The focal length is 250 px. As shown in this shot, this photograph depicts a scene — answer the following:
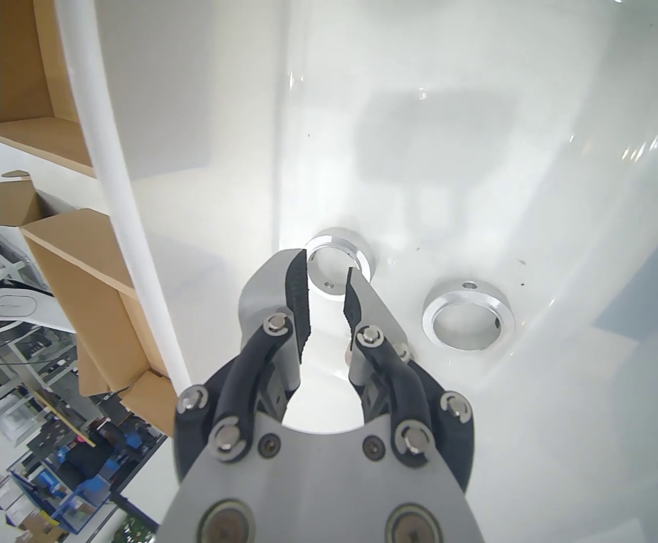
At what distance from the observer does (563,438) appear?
6.74 inches

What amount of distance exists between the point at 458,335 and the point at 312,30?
19.2cm

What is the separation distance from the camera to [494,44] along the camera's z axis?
9.2cm

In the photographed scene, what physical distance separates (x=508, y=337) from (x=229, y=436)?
152 mm

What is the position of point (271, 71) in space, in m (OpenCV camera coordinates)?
(-0.027, -0.112, 0.131)

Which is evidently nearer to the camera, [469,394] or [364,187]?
[364,187]

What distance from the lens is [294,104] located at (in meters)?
0.135

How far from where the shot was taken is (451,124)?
112mm

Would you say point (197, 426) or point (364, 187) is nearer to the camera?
point (197, 426)

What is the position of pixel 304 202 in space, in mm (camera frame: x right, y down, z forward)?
(-11, -47, 161)

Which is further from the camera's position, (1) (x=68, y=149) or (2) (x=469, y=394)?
(2) (x=469, y=394)

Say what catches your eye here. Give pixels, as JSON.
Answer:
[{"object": "clear tray", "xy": [462, 154]}]

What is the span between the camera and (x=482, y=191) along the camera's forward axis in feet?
0.393

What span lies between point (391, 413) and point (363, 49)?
0.152 meters

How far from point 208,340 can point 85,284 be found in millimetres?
196

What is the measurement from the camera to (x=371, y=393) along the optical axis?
8.4 centimetres

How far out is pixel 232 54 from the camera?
0.440 feet

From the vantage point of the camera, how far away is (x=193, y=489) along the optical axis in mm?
50
